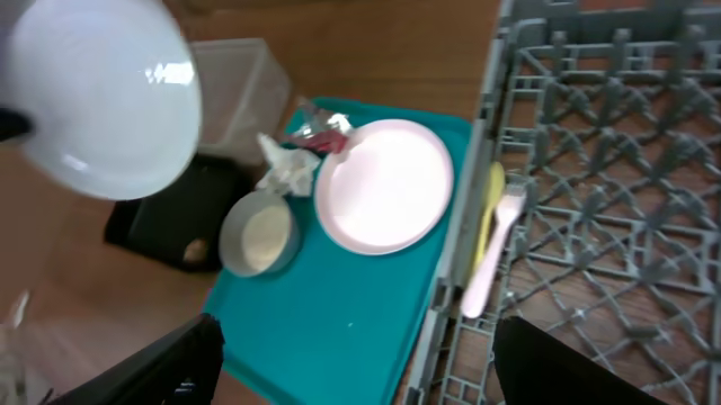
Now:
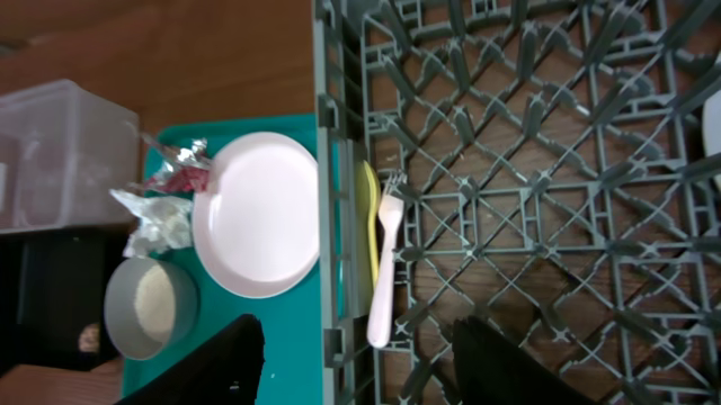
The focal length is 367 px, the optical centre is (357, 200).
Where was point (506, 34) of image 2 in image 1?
[654, 91]
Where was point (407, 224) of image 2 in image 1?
[517, 225]
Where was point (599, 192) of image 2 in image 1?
[715, 243]
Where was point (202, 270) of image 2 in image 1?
[313, 219]
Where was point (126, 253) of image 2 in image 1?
[259, 185]
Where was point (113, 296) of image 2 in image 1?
[234, 216]
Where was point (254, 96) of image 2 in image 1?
[400, 91]
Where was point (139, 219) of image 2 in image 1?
[268, 165]
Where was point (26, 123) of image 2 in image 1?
[203, 66]
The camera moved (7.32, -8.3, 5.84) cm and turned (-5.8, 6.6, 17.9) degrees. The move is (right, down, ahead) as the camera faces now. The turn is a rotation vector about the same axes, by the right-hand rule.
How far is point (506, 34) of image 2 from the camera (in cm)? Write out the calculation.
Match in image 1: (654, 91)
Lens distortion: small
With the camera's turn undone = (654, 91) rotated by (5.8, -6.6, -17.9) degrees = (552, -19)
Parallax in y = -19 - 34 = -53 px
Pixels from centre = -19 - 200 = -219 px
Depth = (focal length * move down - pixels from centre * move ahead) / parallax = (367 * (-8.3) - (-219) * 5.84) / (-53) = (-3046.1 - (-1278.96)) / (-53) = -1767.14 / (-53) = 33.3 cm
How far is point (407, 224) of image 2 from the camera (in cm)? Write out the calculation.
Match in image 1: (517, 225)
Lens distortion: small
With the camera's turn undone = (517, 225) rotated by (5.8, -6.6, -17.9) degrees = (464, 146)
Parallax in y = 146 - 224 = -78 px
Pixels from centre = 146 - 200 = -54 px
Depth = (focal length * move down - pixels from centre * move ahead) / parallax = (367 * (-8.3) - (-54) * 5.84) / (-78) = (-3046.1 - (-315.36)) / (-78) = -2730.74 / (-78) = 35.0 cm
